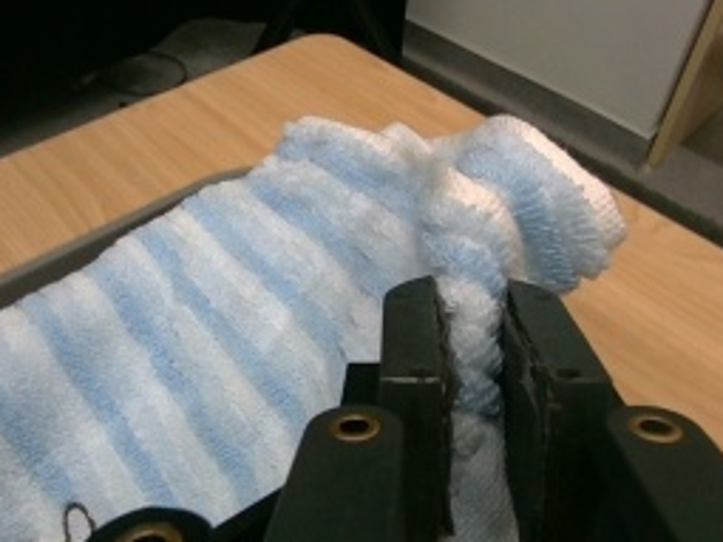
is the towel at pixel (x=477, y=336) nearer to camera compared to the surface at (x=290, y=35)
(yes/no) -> Yes
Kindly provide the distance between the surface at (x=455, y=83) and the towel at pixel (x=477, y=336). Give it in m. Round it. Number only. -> 1.6
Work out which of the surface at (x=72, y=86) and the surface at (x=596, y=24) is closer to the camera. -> surface at (x=596, y=24)
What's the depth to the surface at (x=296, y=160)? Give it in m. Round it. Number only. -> 0.2
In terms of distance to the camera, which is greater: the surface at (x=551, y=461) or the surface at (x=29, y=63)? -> surface at (x=29, y=63)
